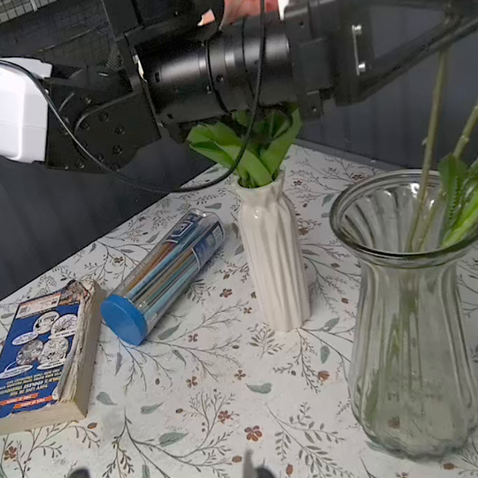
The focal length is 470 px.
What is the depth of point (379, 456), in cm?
41.2
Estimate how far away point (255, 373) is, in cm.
51.5
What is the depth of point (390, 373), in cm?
35.2
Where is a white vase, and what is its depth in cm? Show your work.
Location: (268, 224)
Edge pixels: (249, 261), (300, 250)
Size in the image = √((300 - 249)² + (261 - 250)²) = 52 px
True size ≈ 5.4 cm
Depth = focal length · true size / size in the image = 470 · 5.4 / 52 = 48.8 cm
